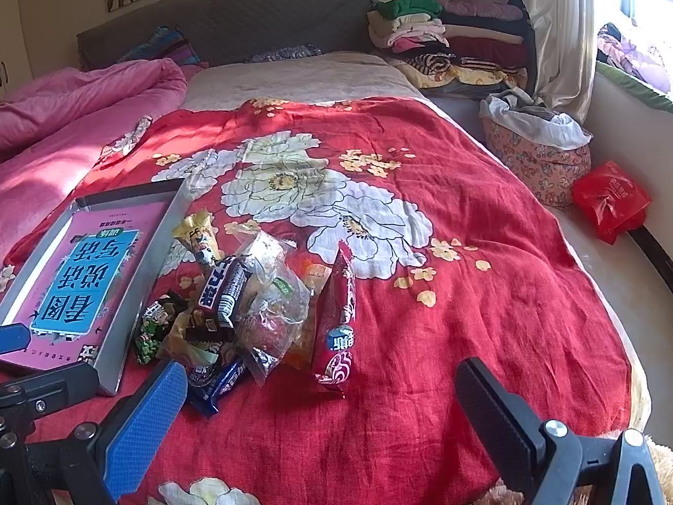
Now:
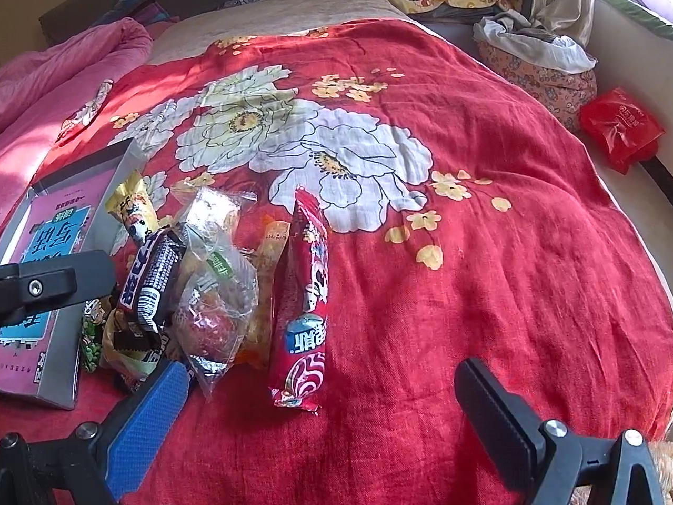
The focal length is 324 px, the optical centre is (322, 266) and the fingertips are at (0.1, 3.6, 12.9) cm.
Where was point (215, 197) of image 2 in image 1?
[269, 240]
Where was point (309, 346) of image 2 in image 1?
[343, 346]
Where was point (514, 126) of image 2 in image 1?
[499, 205]
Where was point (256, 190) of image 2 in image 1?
[296, 240]
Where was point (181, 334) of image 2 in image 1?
[248, 332]
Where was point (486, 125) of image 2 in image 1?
[477, 203]
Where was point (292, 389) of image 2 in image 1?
[330, 374]
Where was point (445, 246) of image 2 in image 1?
[438, 292]
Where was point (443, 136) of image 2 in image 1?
[442, 211]
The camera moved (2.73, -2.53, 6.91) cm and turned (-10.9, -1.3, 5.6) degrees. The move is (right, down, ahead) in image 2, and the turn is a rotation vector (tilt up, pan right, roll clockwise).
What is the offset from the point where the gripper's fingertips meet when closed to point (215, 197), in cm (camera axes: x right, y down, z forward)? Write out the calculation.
Match in image 1: (269, 240)
Lens distortion: too large to triangulate
Estimated depth ≈ 20.7 cm
Right of the camera ≈ -7.3 cm
Down from the camera ≈ -4.7 cm
From the fingertips = (right, down, depth) − fingertips = (-7.3, -4.7, 20.7) − (0.1, 3.6, 12.9) = (-7.4, -8.3, 7.8) cm
If I closed now, would that point be between the fingertips? no
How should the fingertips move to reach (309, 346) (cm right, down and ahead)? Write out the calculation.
Match in image 1: (343, 346)
Lens distortion: small
With the camera's turn undone = (343, 346) rotated by (10.9, 1.3, -5.6) degrees = (354, 280)
Disparity in y = 280 − 346 = -66 px
Pixels from centre = 280 − 266 = 14 px
Depth = (focal length × move down − pixels from centre × move ahead) / disparity = (324 × (-2.53) − 14 × 6.91) / (-66) = (-819.72 − 96.74) / (-66) = -916.46 / (-66) = 13.9 cm
Right of the camera = (x − centre x) × depth / focal length = (309 − 322) × 13.9 / 324 = -0.6 cm
Down from the camera = (y − centre y) × depth / focal length = (346 − 266) × 13.9 / 324 = 3.4 cm
From the fingertips = (right, down, depth) − fingertips = (-0.6, 3.4, 13.9) − (0.1, 3.6, 12.9) = (-0.7, -0.2, 1.0) cm
If I closed now, would that point be between the fingertips? maybe
